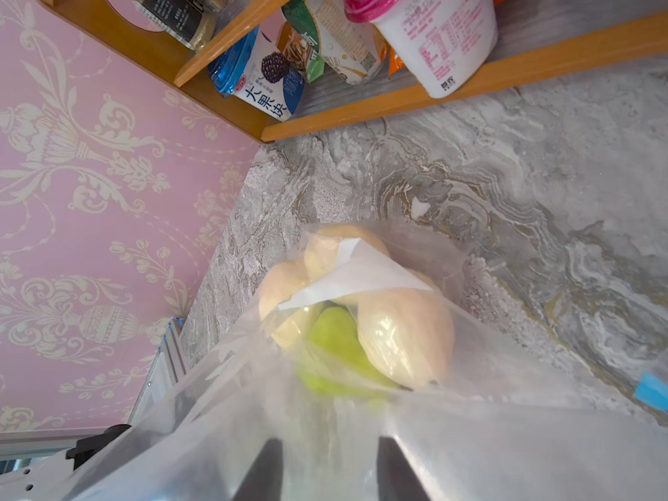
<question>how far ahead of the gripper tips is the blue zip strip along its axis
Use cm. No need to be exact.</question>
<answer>6 cm</answer>
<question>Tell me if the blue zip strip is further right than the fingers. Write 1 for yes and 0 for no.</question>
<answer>1</answer>
